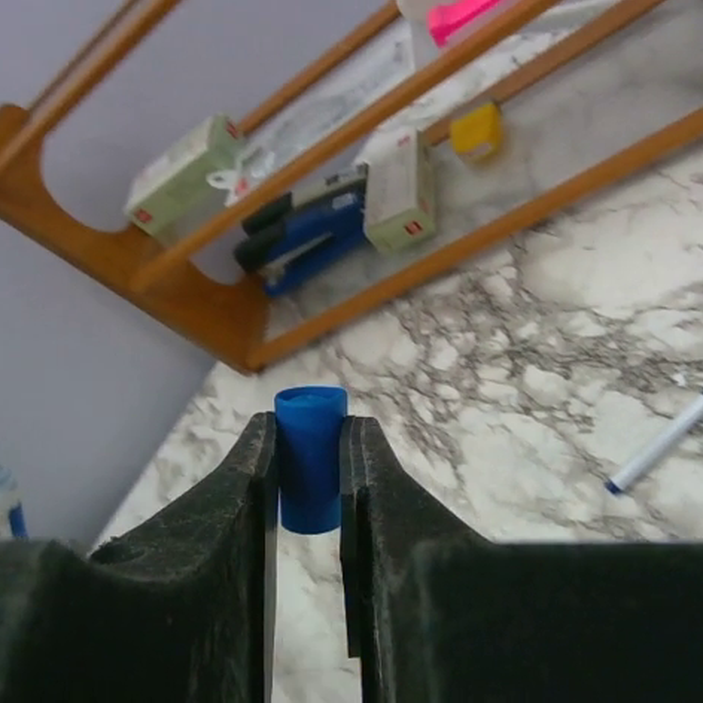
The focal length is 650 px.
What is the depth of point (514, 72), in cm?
59.2
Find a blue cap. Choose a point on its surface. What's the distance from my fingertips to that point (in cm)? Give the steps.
Where the fingertips would meet: at (317, 429), depth ≈ 14.9 cm
Blue cap: at (309, 408), depth ≈ 13.7 cm
Forward = object depth − fingertip depth = 13.7 − 14.9 = -1.2 cm
Right of the fingertips ≈ -0.1 cm
Down from the fingertips ≈ -0.6 cm
Total distance = √(forward² + right² + down²) = √((-1.2)² + (-0.1)² + (-0.6)²) = 1.3 cm
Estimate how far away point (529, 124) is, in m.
0.563
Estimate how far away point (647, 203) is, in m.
0.439
